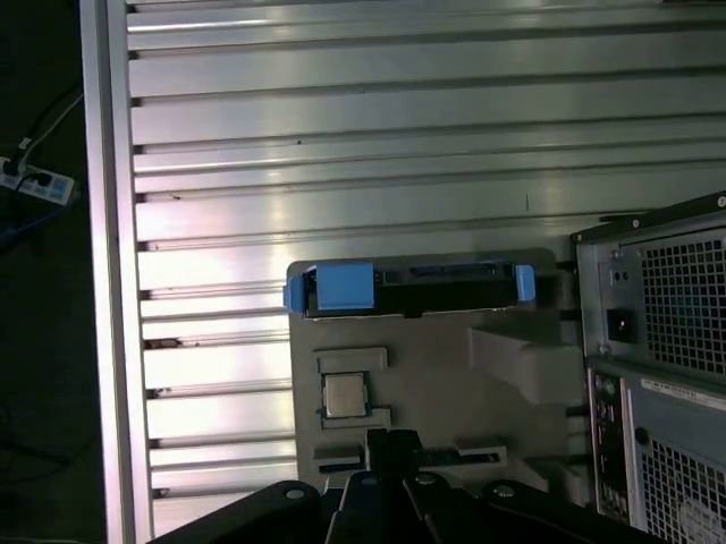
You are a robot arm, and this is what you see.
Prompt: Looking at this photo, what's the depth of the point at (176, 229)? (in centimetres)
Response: 36.7cm

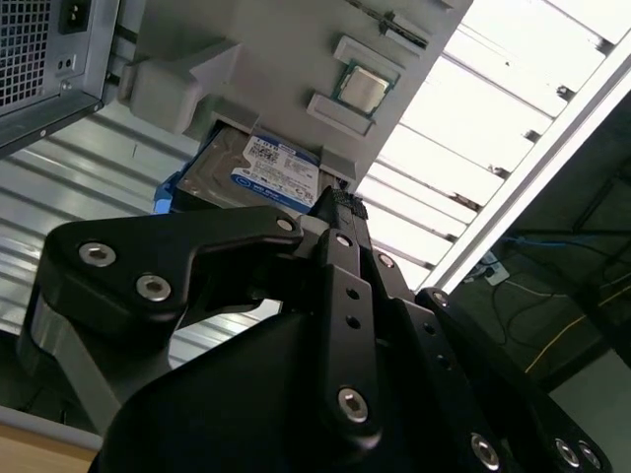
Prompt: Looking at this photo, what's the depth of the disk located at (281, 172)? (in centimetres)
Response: 28.2cm

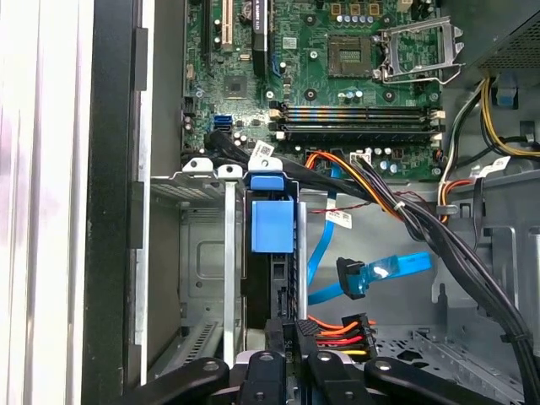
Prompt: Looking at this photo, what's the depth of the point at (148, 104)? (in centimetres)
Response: 16.2cm

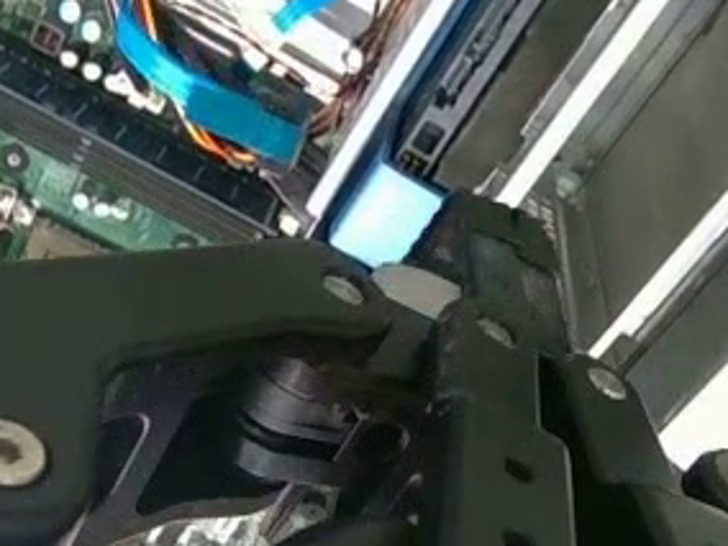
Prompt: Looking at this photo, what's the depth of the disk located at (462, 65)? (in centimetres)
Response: 23.6cm

